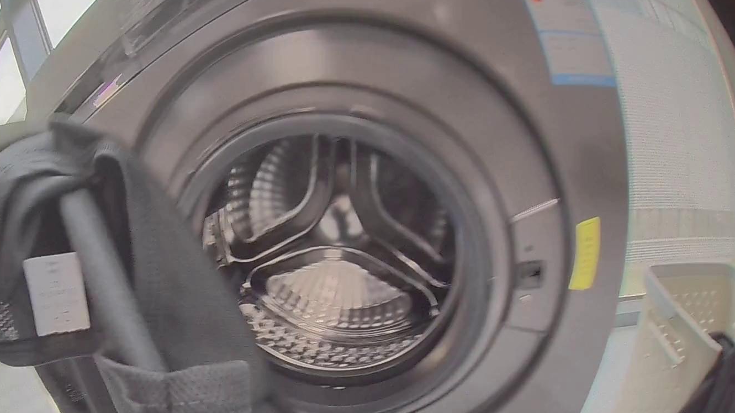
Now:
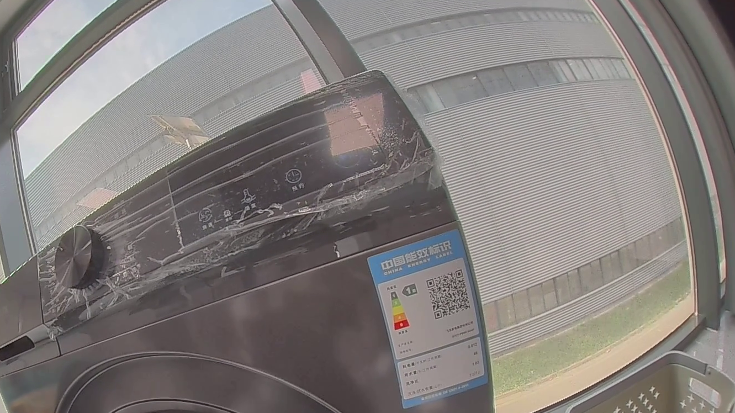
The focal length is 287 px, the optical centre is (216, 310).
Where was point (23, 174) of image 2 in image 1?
[49, 29]
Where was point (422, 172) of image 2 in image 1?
moved
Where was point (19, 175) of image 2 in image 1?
[45, 31]
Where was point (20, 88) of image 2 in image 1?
out of view
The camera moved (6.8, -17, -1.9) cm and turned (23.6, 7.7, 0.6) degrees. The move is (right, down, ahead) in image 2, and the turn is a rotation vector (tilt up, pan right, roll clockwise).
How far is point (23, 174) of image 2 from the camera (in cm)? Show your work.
Same point in image 1: (49, 29)
Lens distortion: too large to triangulate
Depth by eye ≈ 128.4 cm
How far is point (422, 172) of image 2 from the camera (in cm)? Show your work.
Same point in image 1: it moved, so can't triangulate
Depth by eye ≈ 14.4 cm
